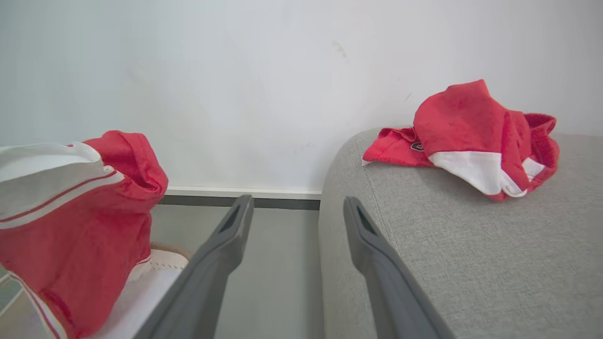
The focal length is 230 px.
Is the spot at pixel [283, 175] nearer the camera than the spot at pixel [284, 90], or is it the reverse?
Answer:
the spot at pixel [284, 90]
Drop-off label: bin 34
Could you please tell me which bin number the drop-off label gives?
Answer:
Bin 34
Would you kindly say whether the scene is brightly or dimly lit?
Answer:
Brightly lit
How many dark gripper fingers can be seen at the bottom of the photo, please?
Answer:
There are two dark gripper fingers.
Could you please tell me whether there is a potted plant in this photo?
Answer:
No, there isn't.
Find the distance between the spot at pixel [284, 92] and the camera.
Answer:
0.489 metres
